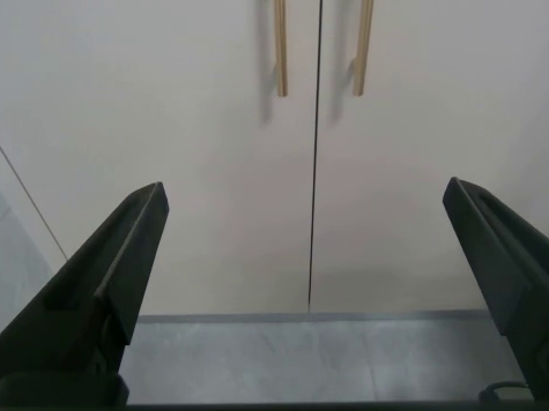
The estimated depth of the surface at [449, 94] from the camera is 42.7 centimeters.
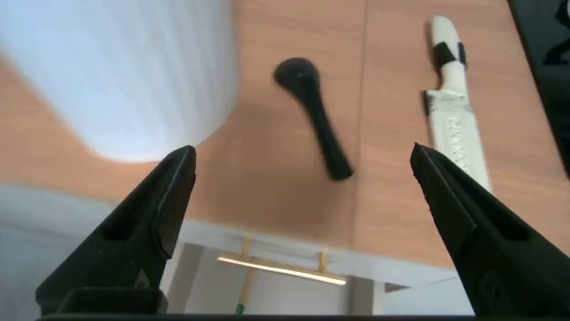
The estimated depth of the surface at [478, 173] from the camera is 27.4 centimeters.
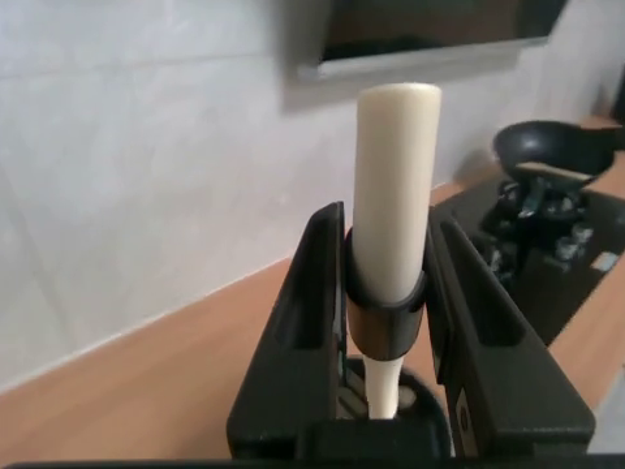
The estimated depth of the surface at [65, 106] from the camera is 54.9 centimeters.
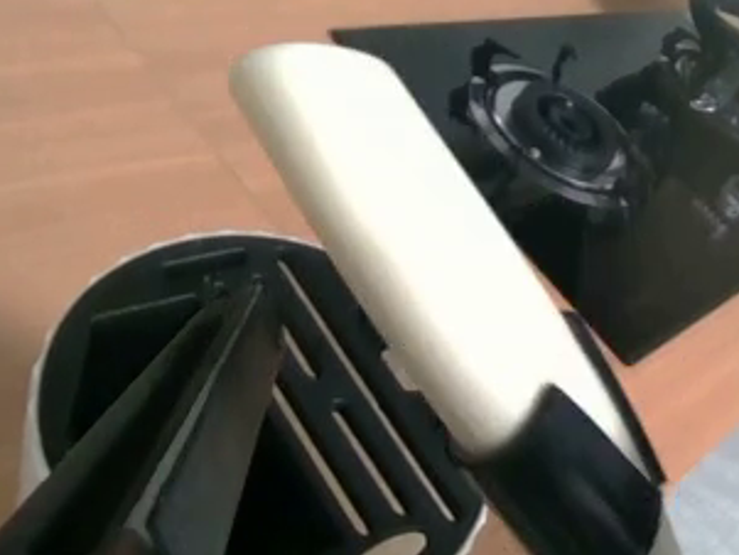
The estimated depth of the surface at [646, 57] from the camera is 87.9 centimeters.
